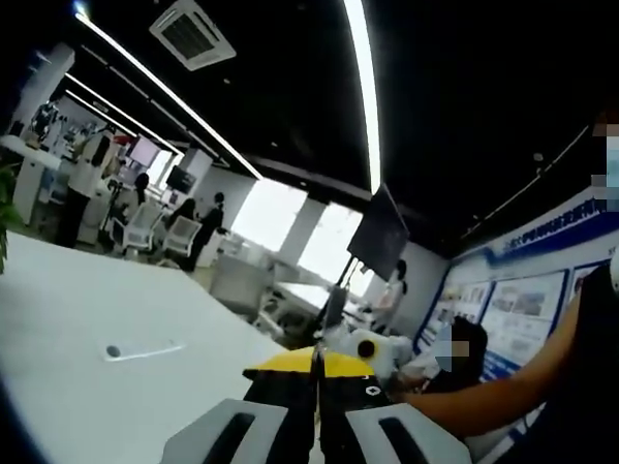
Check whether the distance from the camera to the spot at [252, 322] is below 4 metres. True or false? True.
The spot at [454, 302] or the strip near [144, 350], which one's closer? The strip near [144, 350].
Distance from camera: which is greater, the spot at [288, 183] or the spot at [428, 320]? The spot at [288, 183].
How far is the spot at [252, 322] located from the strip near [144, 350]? 1.25 metres.
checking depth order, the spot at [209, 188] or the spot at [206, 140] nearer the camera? The spot at [206, 140].
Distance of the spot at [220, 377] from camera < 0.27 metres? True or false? False.
